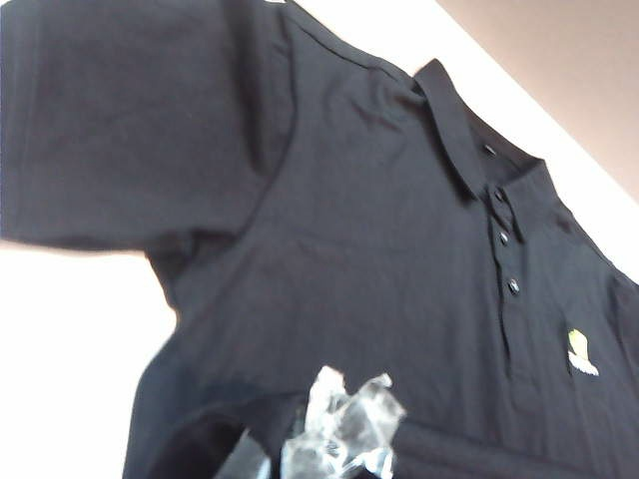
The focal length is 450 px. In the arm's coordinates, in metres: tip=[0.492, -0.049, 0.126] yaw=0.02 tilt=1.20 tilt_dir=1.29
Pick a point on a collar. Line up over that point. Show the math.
Collar: at (449, 131)
Spot straight below the gripper: (139, 465)
Gap right in the image ≈ 0.180 m
Gap up in the image ≈ 0.264 m
Image right, in the arm's axes = (cos(yaw), sin(yaw)) = (cos(0.02), sin(0.02)) = (1.000, 0.020)
Image up, in the arm's axes = (-sin(yaw), cos(yaw)) = (-0.020, 1.000)
Move = gap right * image right + gap up * image up = 0.180 * (1.000, 0.020) + 0.264 * (-0.020, 1.000) = (0.175, 0.268) m
New position = tip + move = (0.492, -0.049) + (0.175, 0.268) = (0.667, 0.219) m
Distance to move = sqrt(0.175^2 + 0.268^2) = 0.320 m
Lined up before the move (within 0.02 m)? 0.320 >= 0.02, so no
